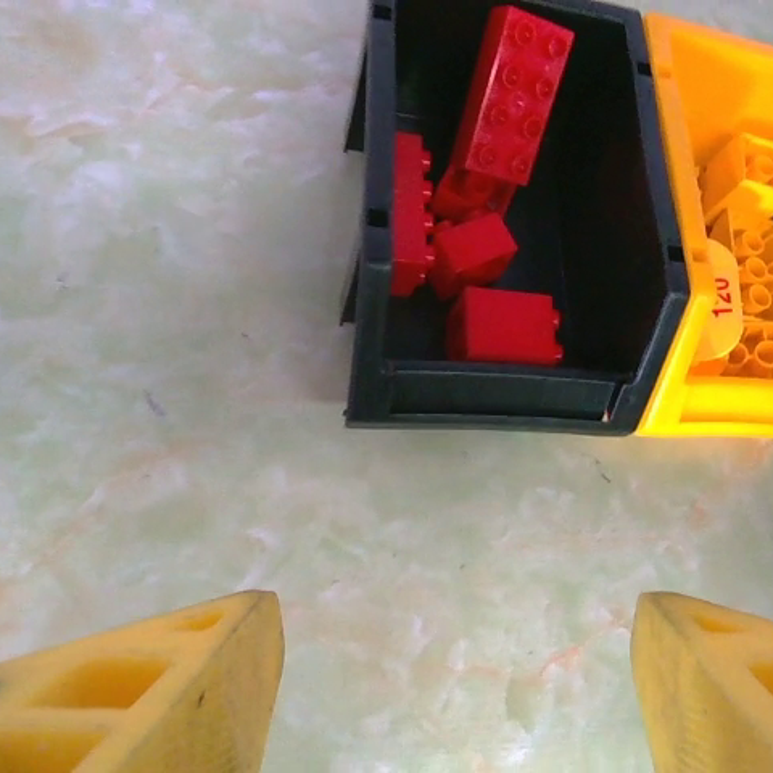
**if the hand moves 0.064 metres straight ahead, does it still fall short of the black bin @ x=490, y=395**
Yes

